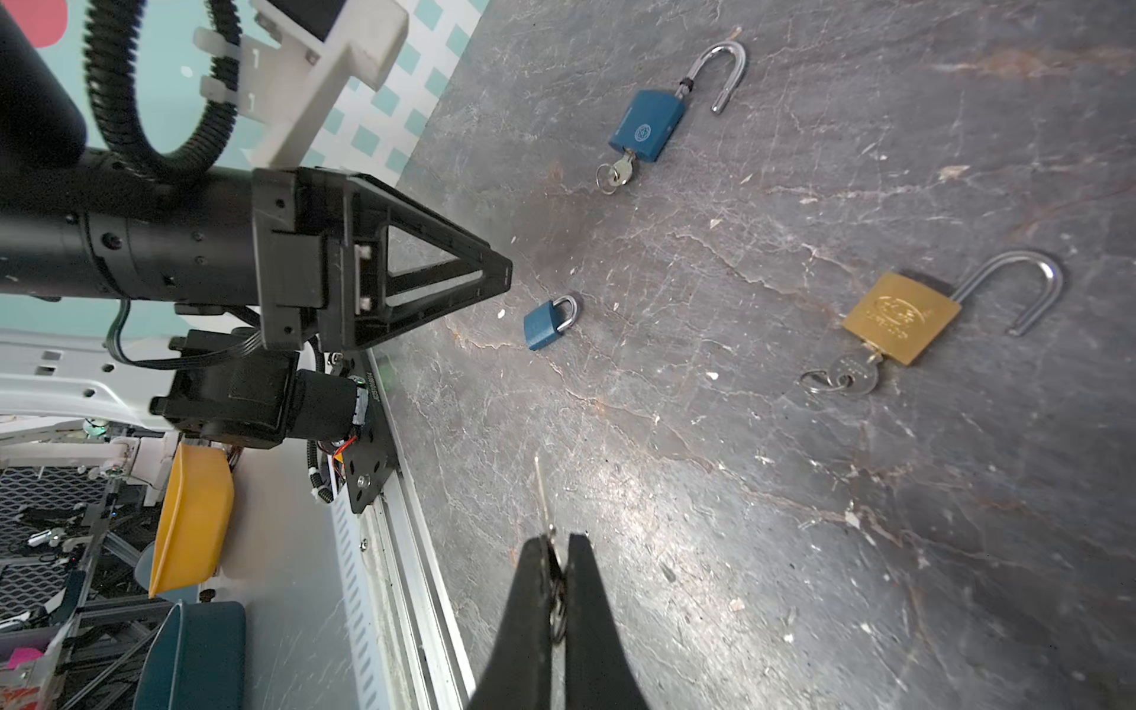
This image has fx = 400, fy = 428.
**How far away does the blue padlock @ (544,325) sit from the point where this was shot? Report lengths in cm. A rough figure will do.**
Approximately 26 cm

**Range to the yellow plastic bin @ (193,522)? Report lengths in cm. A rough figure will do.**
Approximately 56 cm

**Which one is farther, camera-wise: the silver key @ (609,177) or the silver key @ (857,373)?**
The silver key @ (609,177)

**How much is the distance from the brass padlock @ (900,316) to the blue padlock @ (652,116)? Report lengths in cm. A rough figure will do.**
Approximately 17 cm

